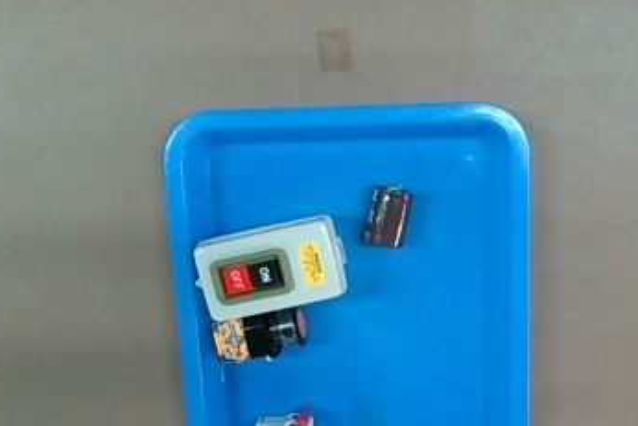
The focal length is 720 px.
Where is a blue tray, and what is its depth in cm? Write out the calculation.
Location: (410, 371)
Edges: (180, 324), (528, 314)
Apparent span = √((528 − 180)² + (324 − 314)²) = 348 px
Real span ≈ 26.1 cm
Depth = focal length × real span ÷ apparent span = 720 × 26.1 ÷ 348 = 54.0 cm
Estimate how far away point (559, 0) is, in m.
0.52
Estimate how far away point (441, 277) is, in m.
0.56
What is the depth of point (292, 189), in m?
0.55
